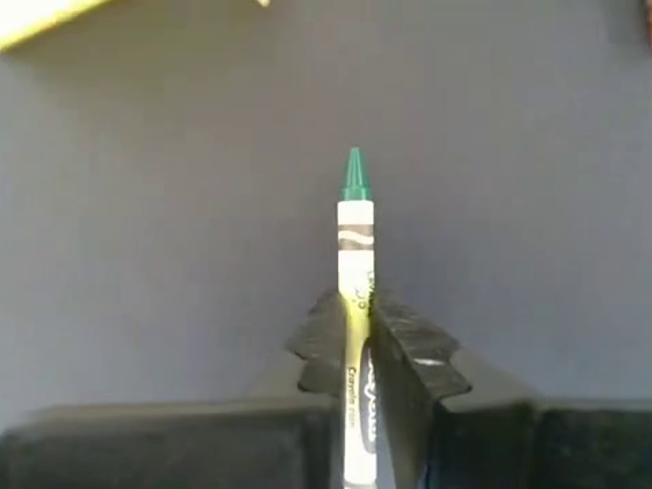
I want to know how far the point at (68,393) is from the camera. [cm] approx. 13.8 cm
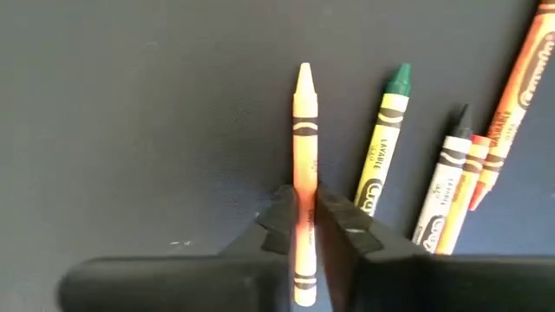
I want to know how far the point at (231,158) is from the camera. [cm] approx. 10.0 cm
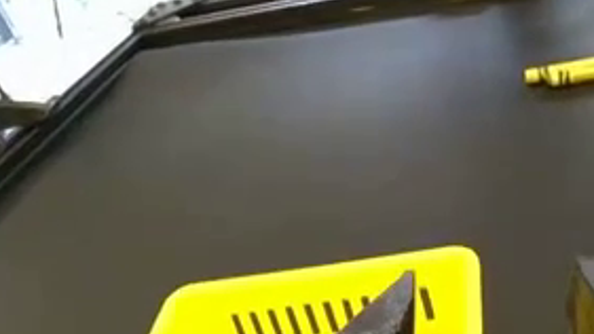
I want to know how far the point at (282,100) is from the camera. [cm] approx. 50.3 cm
